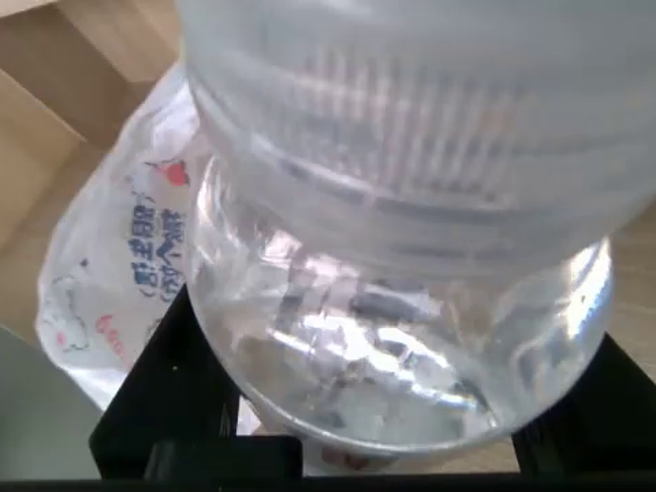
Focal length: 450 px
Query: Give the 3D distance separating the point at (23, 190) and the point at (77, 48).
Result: Best guess: 25 cm.
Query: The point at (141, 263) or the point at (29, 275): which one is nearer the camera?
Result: The point at (141, 263) is nearer.
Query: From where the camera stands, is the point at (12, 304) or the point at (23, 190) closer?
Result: The point at (12, 304) is the nearer one.
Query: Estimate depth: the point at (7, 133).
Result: Estimated at 69 cm.
